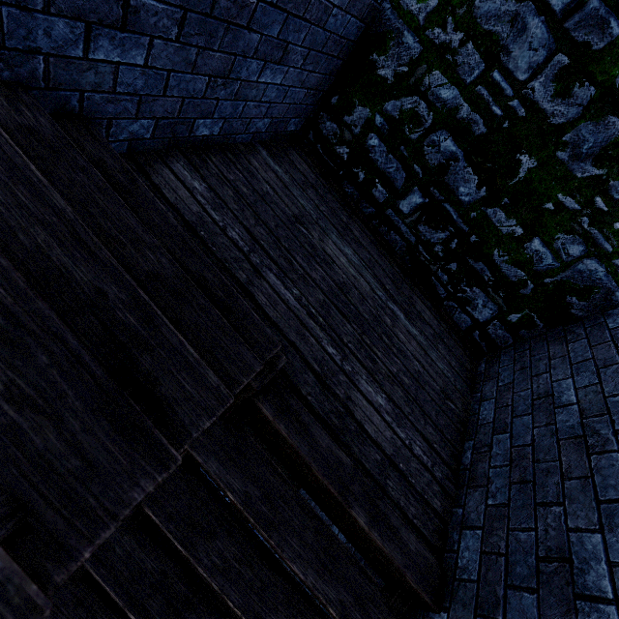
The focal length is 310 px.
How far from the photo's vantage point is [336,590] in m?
1.99

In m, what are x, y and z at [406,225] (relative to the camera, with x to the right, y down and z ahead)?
(1.28, -1.10, 4.07)

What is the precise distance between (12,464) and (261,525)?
1.64 metres

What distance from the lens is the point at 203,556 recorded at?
1829 millimetres

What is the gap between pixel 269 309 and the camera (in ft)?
8.31

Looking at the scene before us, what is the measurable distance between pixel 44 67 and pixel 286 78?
214cm

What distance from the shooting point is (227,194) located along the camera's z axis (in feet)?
9.52

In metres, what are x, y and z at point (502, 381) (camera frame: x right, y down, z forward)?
(2.25, 0.84, 3.60)

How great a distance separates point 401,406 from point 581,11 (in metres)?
3.67

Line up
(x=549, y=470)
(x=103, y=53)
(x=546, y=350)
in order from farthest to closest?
(x=546, y=350) → (x=549, y=470) → (x=103, y=53)

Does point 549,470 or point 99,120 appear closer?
point 99,120

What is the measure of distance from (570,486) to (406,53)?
13.7 ft

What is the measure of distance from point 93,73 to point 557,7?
365 centimetres

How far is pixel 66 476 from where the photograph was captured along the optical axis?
0.71m

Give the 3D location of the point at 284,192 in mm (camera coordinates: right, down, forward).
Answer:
(-276, -1306, 3469)

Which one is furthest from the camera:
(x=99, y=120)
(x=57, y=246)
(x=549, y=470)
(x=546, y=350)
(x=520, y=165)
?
(x=546, y=350)

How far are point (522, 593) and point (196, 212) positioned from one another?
3437 millimetres

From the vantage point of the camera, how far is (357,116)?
3.78 m

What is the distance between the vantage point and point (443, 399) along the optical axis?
11.0 ft

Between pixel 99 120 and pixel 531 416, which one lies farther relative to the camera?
pixel 531 416

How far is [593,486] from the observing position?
2.07 m

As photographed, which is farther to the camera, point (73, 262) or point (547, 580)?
point (547, 580)

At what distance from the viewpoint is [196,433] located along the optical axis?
1.11 metres
